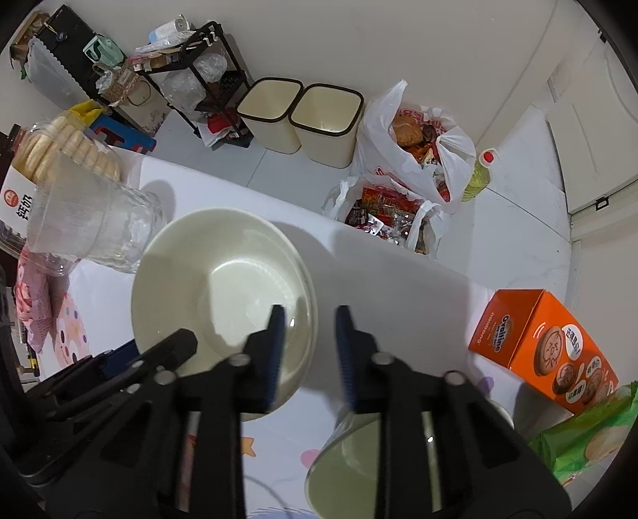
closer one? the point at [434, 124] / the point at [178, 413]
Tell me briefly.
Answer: Pretty sure it's the point at [178, 413].
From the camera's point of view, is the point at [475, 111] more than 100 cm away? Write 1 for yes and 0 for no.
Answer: 0
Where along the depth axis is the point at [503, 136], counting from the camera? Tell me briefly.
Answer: Roughly 51.3 cm.
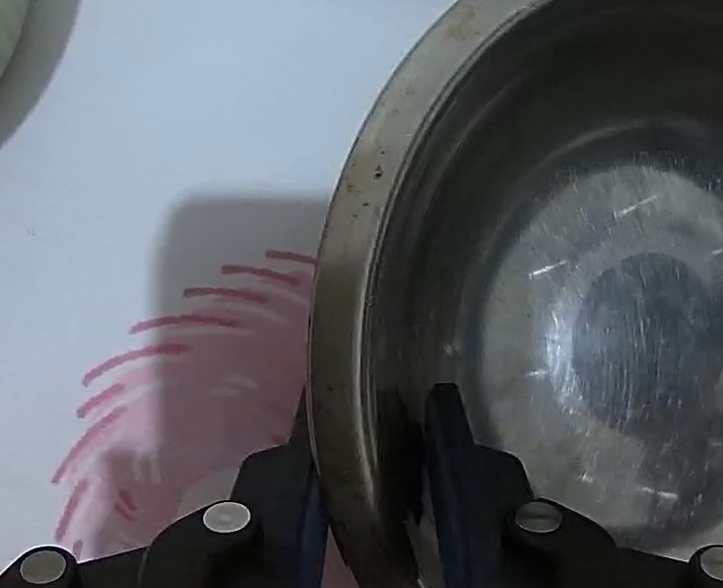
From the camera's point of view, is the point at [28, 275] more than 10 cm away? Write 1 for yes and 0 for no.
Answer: 1
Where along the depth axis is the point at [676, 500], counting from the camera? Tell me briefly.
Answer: Roughly 14.6 cm.
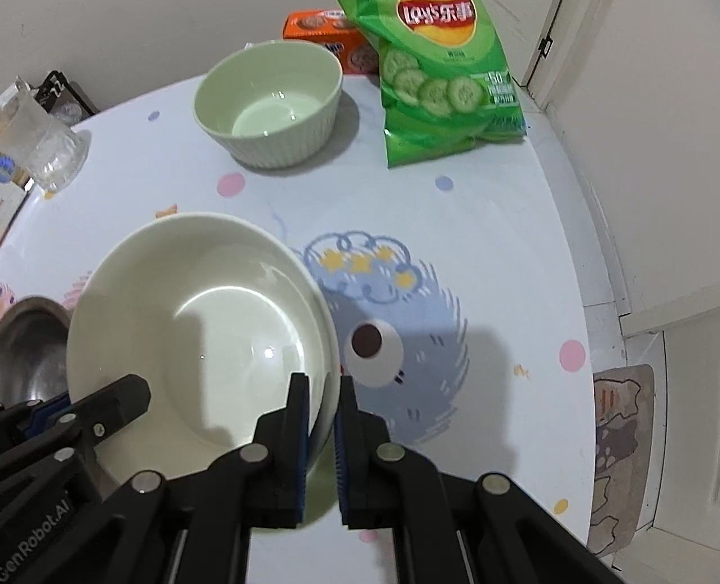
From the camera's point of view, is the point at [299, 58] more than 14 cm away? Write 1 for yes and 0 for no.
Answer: 1
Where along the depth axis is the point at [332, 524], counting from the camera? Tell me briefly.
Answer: Roughly 19.7 cm.
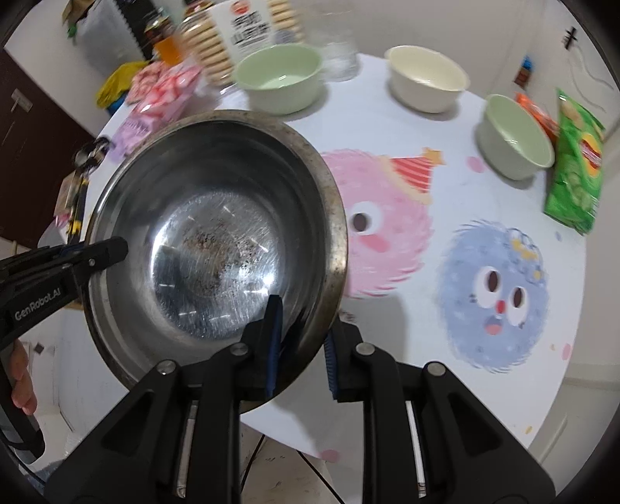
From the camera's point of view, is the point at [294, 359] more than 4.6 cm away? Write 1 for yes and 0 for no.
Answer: 1
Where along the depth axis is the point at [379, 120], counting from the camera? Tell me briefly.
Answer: Roughly 25.8 cm.
